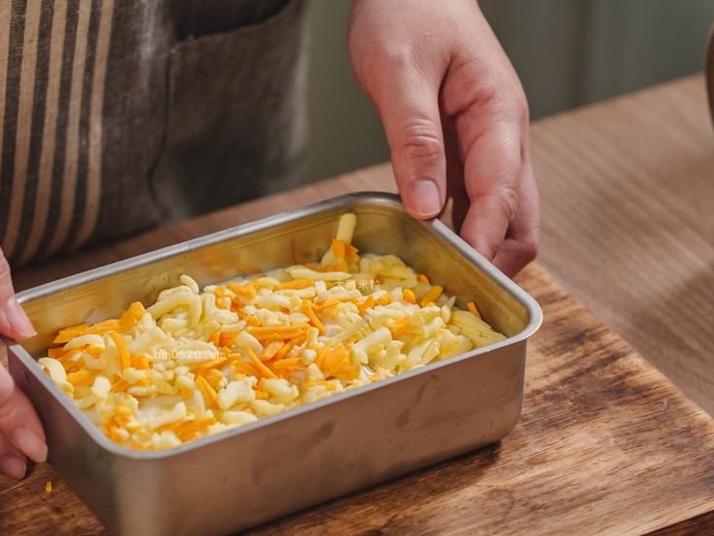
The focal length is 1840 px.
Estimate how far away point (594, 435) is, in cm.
69.3
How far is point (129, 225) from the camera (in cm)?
86.5
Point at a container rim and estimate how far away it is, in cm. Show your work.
Location: (247, 230)
Opposite edges: (23, 361), (517, 284)
Apparent span = √((517 − 23)² + (361 − 284)²) = 500 px
True span ≈ 18.7 cm
Depth = focal length × true span / apparent span = 1840 × 18.7 / 500 = 68.8 cm
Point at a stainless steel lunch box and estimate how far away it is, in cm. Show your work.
Location: (288, 437)
Opposite edges: (49, 440), (539, 321)
Apparent span = √((539 − 49)² + (440 − 321)²) = 504 px
True span ≈ 17.8 cm
Depth = focal length × true span / apparent span = 1840 × 17.8 / 504 = 65.0 cm
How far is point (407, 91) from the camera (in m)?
0.758
